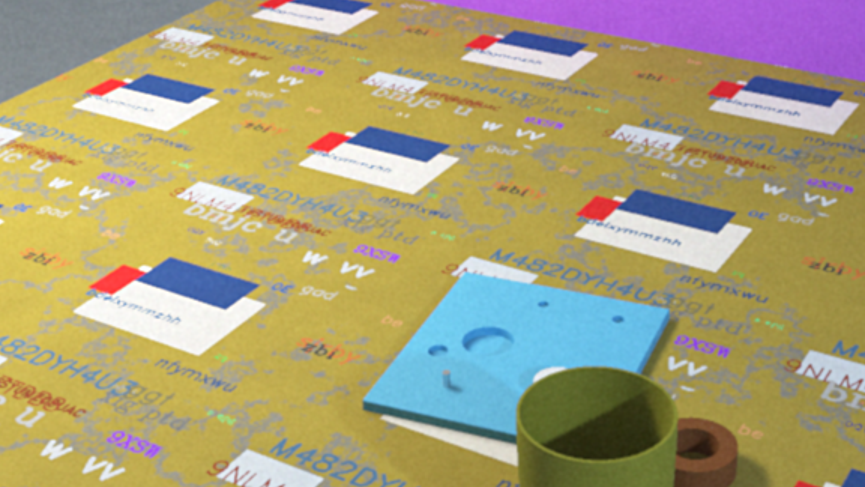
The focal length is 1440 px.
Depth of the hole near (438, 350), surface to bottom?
0.5 centimetres
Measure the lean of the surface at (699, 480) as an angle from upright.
0°
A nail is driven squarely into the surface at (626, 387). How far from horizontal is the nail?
0°
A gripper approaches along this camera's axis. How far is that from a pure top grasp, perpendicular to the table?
60°
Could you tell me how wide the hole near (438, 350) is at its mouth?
1.5 centimetres
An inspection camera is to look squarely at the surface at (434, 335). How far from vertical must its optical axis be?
0°
